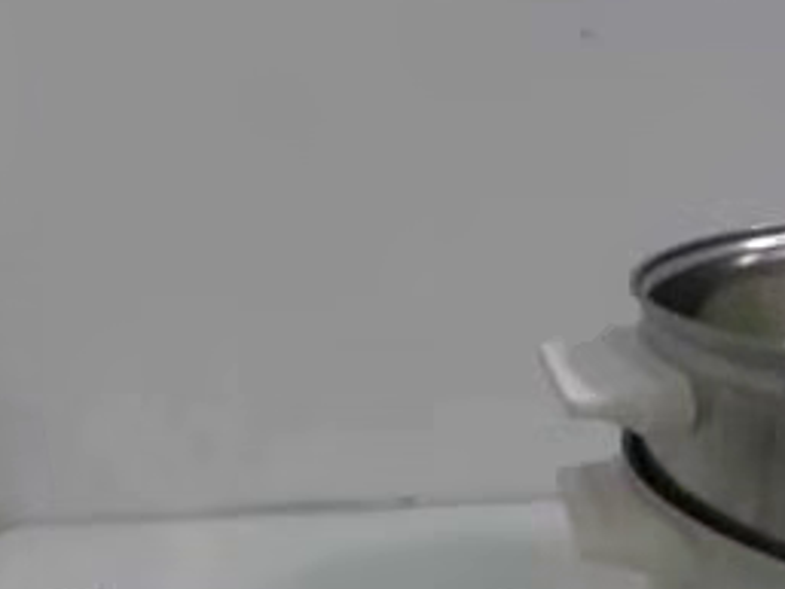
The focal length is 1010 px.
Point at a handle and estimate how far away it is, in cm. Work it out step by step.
Position in the image: (615, 379)
Endpoints: (559, 397), (682, 373)
Span in the image = √((682 - 559)² + (397 - 373)²) = 125 px
Real span ≈ 4.4 cm
Depth = focal length · real span / span in the image = 1010 · 4.4 / 125 = 35.6 cm
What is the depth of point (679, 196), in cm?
67.3
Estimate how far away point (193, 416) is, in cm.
75.3
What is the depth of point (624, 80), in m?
0.653
